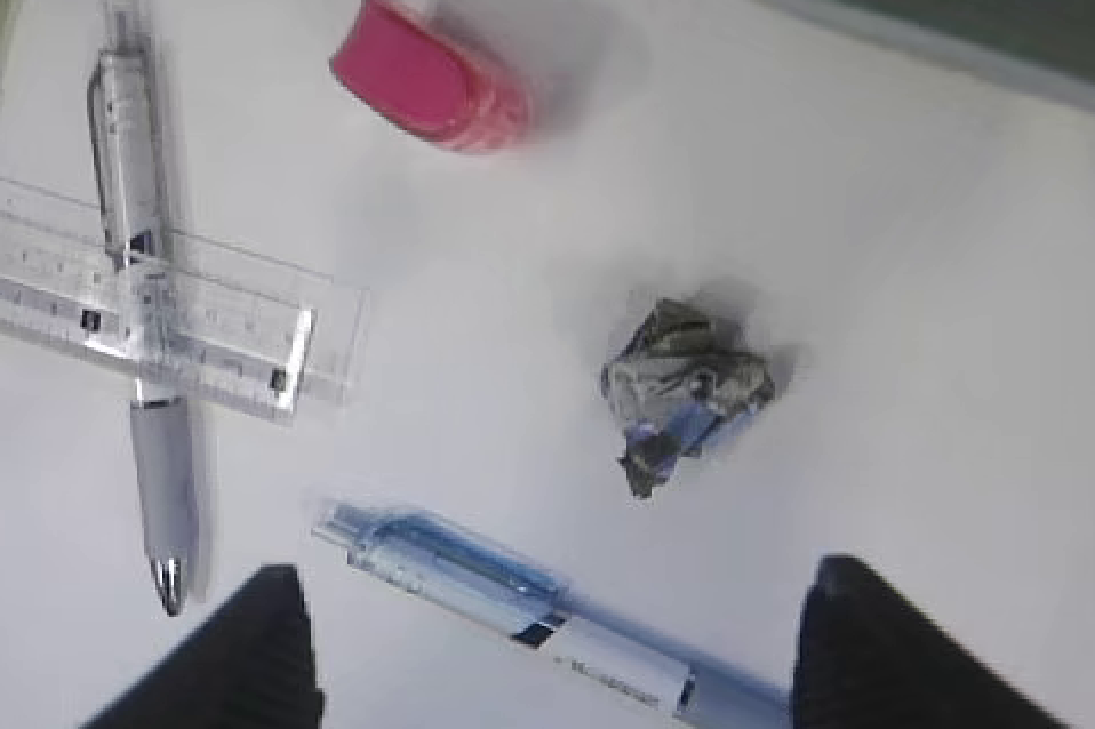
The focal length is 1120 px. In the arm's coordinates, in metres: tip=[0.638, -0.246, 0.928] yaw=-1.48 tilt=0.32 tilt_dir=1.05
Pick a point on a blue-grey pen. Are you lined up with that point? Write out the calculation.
Blue-grey pen: at (419, 554)
Going straight down, the gripper lands at: (681, 350)
Error right in the image: about -0.060 m
Error up in the image: about -0.055 m
Image right, in the arm's axes = (cos(yaw), sin(yaw)) = (cos(-1.48), sin(-1.48)) = (0.091, -0.996)
Image up, in the arm's axes = (-sin(yaw), cos(yaw)) = (0.996, 0.091)
Move = error right * image right + error up * image up = -0.060 * (0.091, -0.996) + (-0.055) * (0.996, 0.091) = (-0.060, 0.055) m
Target = tip + move = (0.638, -0.246) + (-0.060, 0.055) = (0.578, -0.191) m
Length of the move = sqrt((-0.060)^2 + 0.055^2) = 0.081 m
Lined up (within 0.02 m)? 0.081 >= 0.02, so no
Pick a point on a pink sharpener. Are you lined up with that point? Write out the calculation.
Pink sharpener: at (433, 85)
Going straight down, the gripper lands at: (681, 350)
Error right in the image: about -0.048 m
Error up in the image: about 0.052 m
Image right, in the arm's axes = (cos(yaw), sin(yaw)) = (cos(-1.48), sin(-1.48)) = (0.091, -0.996)
Image up, in the arm's axes = (-sin(yaw), cos(yaw)) = (0.996, 0.091)
Move = error right * image right + error up * image up = -0.048 * (0.091, -0.996) + 0.052 * (0.996, 0.091) = (0.047, 0.053) m
Target = tip + move = (0.638, -0.246) + (0.047, 0.053) = (0.685, -0.193) m
Length of the move = sqrt(0.047^2 + 0.053^2) = 0.071 m
Lined up (within 0.02 m)? 0.071 >= 0.02, so no
